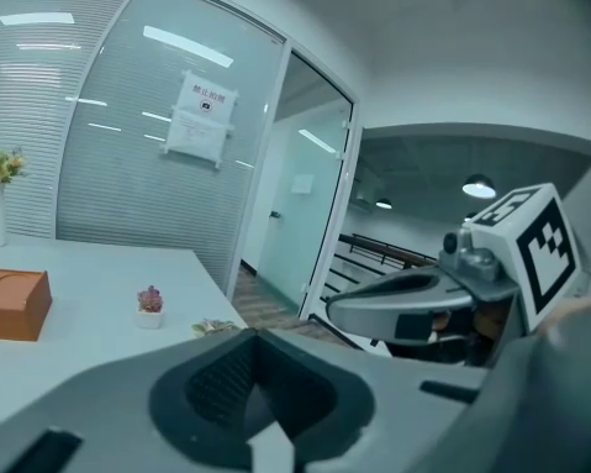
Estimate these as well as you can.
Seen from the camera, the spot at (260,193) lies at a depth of 2806 mm.
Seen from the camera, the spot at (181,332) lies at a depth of 324 mm.
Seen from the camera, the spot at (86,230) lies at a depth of 583 mm.
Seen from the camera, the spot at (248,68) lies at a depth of 951 mm.
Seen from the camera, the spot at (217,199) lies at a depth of 1059 mm.
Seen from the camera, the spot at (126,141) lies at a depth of 633 mm.
